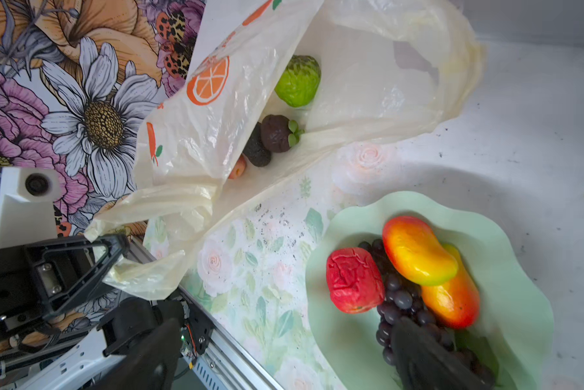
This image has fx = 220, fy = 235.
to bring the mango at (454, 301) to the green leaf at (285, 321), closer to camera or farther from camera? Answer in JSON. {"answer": "farther"}
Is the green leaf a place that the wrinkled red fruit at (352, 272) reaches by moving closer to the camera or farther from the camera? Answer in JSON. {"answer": "farther"}
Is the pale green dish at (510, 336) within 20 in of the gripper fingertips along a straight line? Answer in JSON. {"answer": true}
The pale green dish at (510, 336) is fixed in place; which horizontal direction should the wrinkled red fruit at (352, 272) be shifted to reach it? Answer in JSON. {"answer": "right"}
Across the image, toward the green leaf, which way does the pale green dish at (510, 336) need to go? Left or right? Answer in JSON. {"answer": "left"}
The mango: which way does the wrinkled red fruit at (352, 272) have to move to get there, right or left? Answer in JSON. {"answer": "right"}
